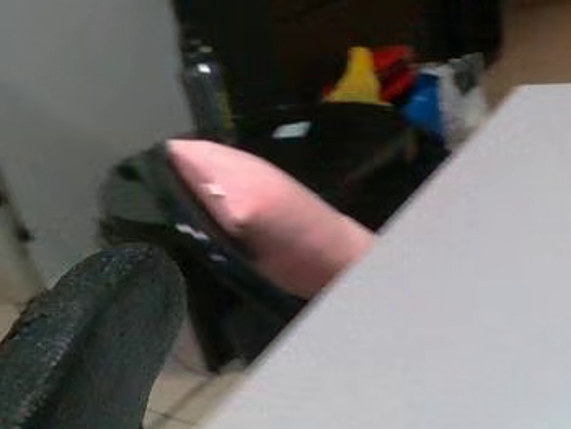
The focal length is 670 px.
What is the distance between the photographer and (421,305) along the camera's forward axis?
0.449 metres

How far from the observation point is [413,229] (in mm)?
549

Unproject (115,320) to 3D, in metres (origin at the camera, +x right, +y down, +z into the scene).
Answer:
(-0.020, 0.012, 0.078)

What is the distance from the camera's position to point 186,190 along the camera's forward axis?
86.1 cm

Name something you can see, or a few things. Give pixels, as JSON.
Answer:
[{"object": "tabletop", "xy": [532, 250]}]

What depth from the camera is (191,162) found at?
901 millimetres

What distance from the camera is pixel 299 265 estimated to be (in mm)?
866

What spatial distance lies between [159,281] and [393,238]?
461mm

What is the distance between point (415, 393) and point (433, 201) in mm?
252

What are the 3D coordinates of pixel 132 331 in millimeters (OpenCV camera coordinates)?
(-19, 15, 83)

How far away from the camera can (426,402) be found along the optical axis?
364mm

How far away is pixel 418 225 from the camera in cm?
55.3

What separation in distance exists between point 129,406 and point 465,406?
0.305 meters

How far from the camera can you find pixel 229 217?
2.760ft
